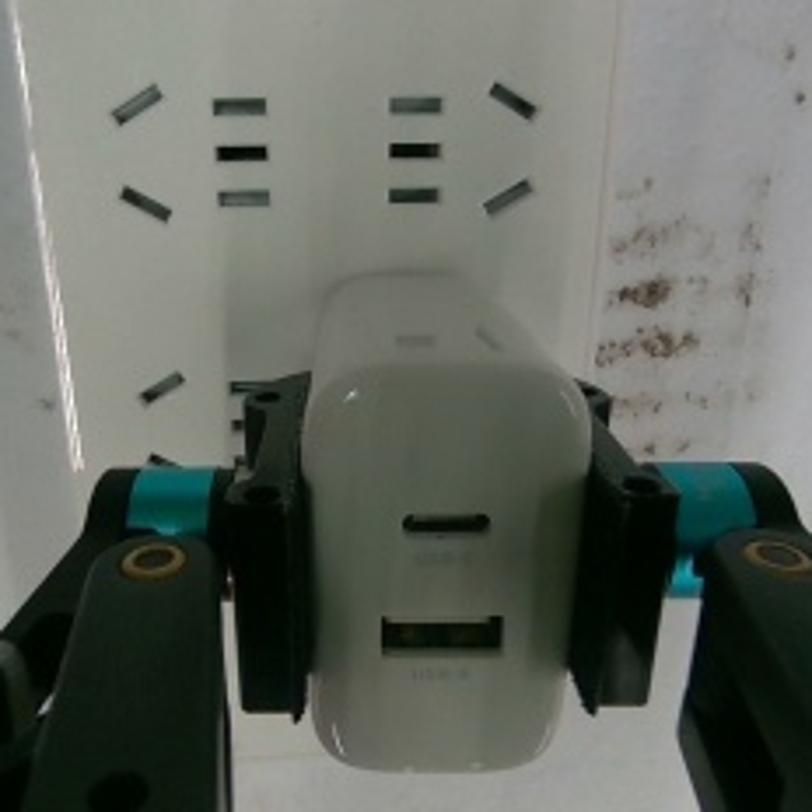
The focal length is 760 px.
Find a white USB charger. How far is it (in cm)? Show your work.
Pixel: (446, 551)
Edge pixels: (313, 523), (579, 523)
Apparent size = 579 - 313 = 266 px
True size ≈ 2.9 cm
Depth = focal length · true size / apparent size = 760 · 2.9 / 266 = 8.3 cm
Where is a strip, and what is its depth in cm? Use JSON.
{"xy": [313, 152], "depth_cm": 11.0}
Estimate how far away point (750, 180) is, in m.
0.145
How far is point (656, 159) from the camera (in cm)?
14.3
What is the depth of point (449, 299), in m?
0.113
